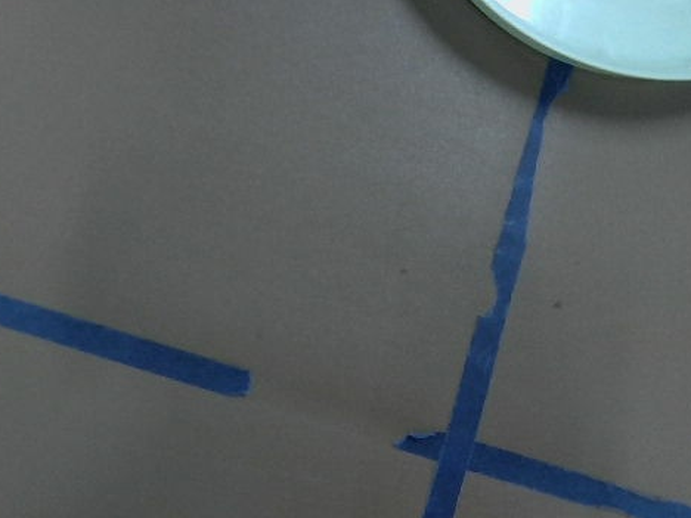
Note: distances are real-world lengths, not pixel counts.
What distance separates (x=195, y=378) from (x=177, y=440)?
0.02m

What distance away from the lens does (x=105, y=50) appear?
23.3cm

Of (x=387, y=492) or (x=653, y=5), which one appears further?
(x=653, y=5)

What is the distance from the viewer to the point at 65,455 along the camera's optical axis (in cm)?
21.8

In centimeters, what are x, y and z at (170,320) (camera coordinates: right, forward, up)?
(-5.8, 22.5, -2.0)

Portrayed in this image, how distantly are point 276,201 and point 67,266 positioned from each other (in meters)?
0.07

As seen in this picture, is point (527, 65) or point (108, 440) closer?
point (108, 440)

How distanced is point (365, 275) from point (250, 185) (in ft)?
0.16

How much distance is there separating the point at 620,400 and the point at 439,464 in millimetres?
65

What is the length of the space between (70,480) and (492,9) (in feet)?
0.68

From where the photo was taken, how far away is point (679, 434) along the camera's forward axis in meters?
0.23

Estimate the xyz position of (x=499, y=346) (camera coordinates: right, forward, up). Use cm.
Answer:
(5.2, 23.3, -2.9)

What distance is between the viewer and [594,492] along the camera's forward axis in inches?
9.08

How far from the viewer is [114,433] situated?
220 millimetres

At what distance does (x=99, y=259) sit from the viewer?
22.5 cm

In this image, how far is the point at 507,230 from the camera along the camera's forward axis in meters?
0.24

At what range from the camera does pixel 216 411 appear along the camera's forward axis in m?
0.22

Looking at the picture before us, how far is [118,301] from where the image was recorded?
8.83 inches

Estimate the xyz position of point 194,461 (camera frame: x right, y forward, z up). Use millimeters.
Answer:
(-48, 221, -64)

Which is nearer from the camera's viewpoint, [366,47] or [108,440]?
[108,440]

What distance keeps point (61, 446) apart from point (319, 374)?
8.5cm
